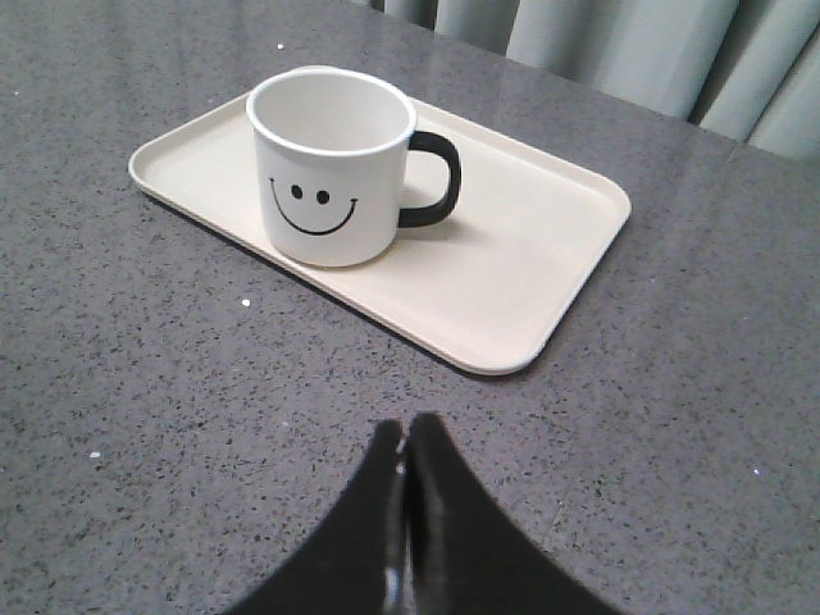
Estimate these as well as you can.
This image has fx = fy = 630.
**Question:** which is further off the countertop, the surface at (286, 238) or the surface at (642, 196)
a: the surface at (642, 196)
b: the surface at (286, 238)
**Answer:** b

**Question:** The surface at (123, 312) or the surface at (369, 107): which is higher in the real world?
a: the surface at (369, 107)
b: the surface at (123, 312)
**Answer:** a

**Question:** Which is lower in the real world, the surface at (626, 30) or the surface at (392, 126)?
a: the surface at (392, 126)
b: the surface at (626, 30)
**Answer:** b

